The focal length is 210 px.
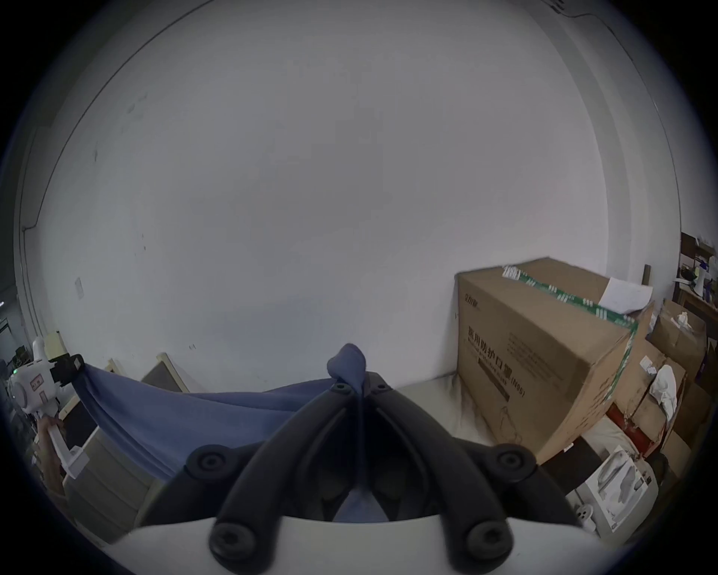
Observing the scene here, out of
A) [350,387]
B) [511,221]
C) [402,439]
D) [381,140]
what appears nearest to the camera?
[402,439]

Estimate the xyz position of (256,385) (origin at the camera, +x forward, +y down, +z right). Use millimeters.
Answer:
(893, 476, -500)

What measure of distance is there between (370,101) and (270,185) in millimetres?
470

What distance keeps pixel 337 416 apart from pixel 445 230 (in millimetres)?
768

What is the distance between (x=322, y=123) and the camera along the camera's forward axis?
586 millimetres

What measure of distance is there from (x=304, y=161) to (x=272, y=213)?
211 millimetres

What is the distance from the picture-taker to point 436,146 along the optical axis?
0.620 meters

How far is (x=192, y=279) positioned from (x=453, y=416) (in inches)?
47.31

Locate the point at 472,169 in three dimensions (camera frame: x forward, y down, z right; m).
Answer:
(0.644, -0.442, 0.424)

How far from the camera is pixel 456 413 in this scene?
0.687 meters

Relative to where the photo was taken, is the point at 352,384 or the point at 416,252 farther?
the point at 416,252

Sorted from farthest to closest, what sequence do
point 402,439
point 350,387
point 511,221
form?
point 511,221 > point 350,387 > point 402,439

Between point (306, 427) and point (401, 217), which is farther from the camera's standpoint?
point (401, 217)

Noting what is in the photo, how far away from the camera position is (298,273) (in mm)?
744

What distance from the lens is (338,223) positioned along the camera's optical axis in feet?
2.293

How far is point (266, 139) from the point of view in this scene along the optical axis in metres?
0.588

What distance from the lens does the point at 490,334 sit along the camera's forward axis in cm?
58.4

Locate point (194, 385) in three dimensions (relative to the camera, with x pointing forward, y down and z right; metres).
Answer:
(0.891, 0.557, -0.939)

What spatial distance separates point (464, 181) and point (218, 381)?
144.8cm

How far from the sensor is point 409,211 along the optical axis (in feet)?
2.282

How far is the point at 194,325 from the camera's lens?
784 mm

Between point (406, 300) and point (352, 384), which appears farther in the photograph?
point (406, 300)

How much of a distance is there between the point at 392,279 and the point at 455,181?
17.11 inches
